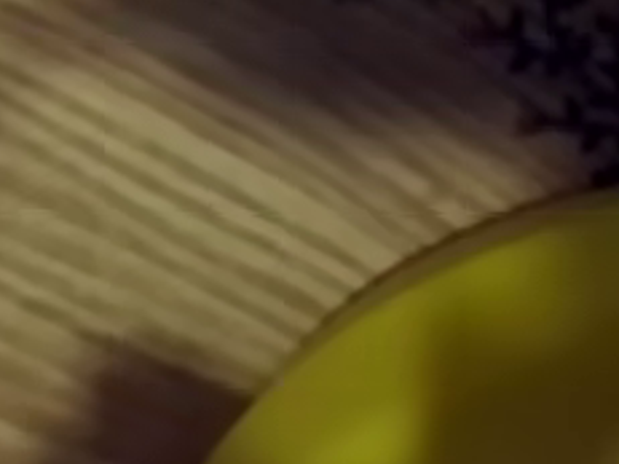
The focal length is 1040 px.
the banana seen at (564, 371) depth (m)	0.125
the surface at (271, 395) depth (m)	0.147
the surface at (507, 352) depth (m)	0.128
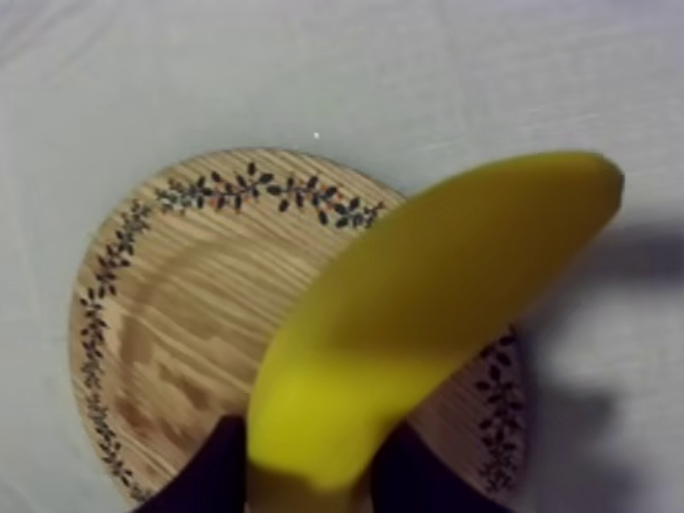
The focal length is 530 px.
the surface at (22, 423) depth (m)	0.447
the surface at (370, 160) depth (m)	0.286
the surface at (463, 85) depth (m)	0.262
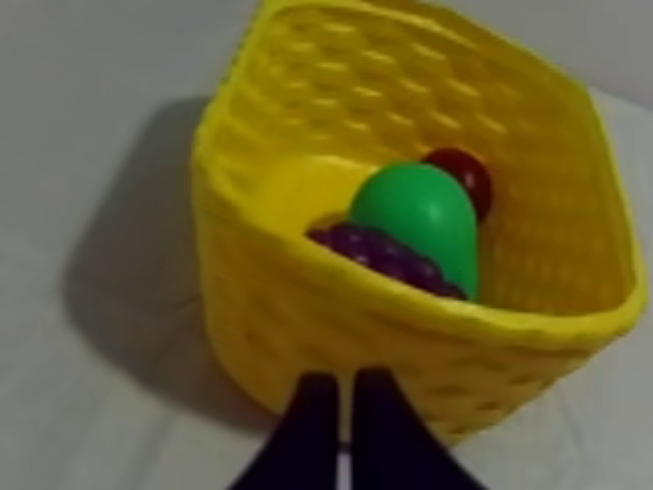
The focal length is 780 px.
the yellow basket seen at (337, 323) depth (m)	0.264
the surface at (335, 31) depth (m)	0.402
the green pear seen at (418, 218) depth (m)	0.349
